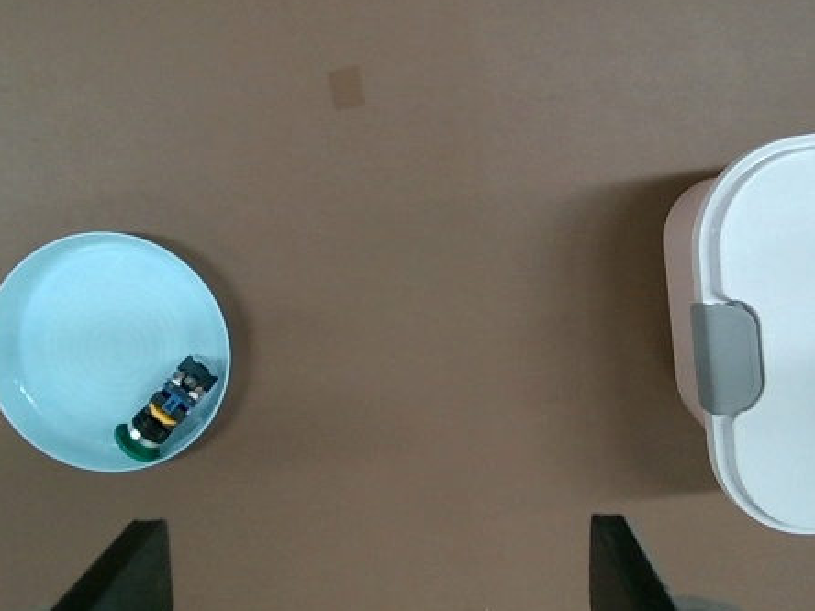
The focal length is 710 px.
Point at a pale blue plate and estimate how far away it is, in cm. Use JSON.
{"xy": [96, 318], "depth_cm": 54.8}
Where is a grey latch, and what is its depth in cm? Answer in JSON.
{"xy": [727, 353], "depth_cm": 40.0}
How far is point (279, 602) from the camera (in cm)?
57.6
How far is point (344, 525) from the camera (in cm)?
57.0
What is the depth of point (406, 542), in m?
0.572
